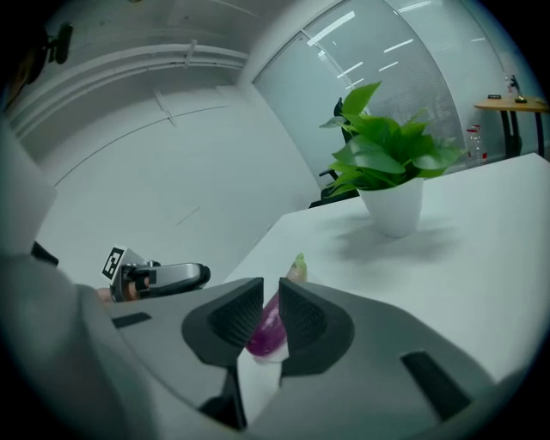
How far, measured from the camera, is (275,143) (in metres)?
1.773

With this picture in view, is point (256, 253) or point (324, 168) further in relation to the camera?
point (324, 168)

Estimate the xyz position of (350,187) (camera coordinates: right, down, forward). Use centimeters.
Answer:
(11.0, -4.4, 17.4)

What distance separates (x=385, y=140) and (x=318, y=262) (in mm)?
221

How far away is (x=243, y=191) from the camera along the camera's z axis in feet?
4.558

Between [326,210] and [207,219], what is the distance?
1085 millimetres

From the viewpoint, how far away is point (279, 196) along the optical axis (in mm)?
1693

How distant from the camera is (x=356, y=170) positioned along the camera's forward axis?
0.518 ft

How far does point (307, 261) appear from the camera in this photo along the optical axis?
0.255 m

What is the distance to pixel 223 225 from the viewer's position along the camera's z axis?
3.961ft

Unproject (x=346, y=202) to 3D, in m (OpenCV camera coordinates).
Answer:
(0.208, -0.044, 0.350)

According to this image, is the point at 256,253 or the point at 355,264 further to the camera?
the point at 256,253

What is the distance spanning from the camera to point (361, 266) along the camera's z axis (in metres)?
0.170

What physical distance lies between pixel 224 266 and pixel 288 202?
3.741ft

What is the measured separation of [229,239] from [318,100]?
193.5 centimetres

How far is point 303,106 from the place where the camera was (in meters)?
1.385

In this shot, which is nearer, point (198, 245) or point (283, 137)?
point (198, 245)
